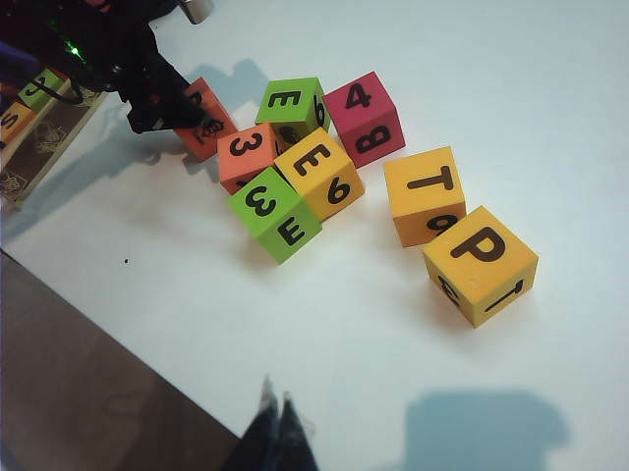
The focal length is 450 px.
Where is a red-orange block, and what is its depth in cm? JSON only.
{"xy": [200, 139], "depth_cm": 45.6}
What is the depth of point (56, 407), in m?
1.354
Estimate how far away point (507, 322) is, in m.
0.307
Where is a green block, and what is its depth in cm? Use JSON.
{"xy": [276, 215], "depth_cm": 35.0}
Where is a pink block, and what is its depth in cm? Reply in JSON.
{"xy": [361, 108], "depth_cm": 37.4}
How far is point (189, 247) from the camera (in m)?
0.429
